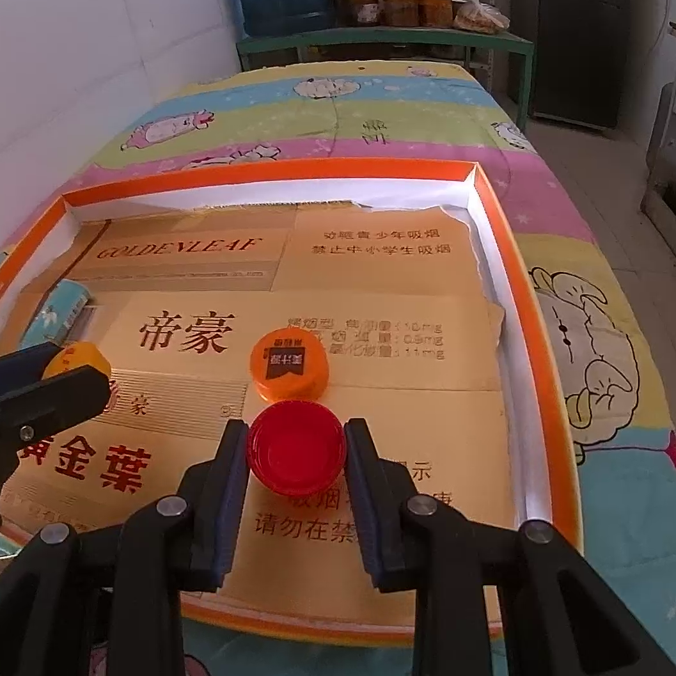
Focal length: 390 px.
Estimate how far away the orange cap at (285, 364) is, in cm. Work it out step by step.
True size ≈ 2.9 cm
Edge pixels: (249, 366), (327, 362)
Apparent size = √((327 - 249)² + (366 - 362)²) = 78 px
Depth = focal length · true size / apparent size = 390 · 2.9 / 78 = 14.5 cm
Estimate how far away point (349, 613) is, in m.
0.099
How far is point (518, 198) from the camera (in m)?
0.228
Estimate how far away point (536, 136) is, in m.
1.416
